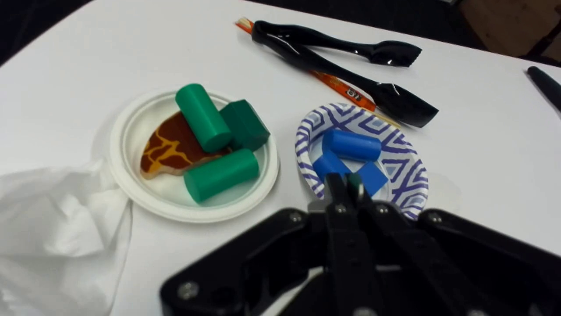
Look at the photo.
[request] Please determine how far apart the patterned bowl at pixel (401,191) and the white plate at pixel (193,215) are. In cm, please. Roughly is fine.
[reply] 21
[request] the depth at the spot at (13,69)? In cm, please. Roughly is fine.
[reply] 29
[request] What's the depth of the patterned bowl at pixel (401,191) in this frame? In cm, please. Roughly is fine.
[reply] 34
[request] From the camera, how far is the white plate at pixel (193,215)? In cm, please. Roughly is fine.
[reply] 26
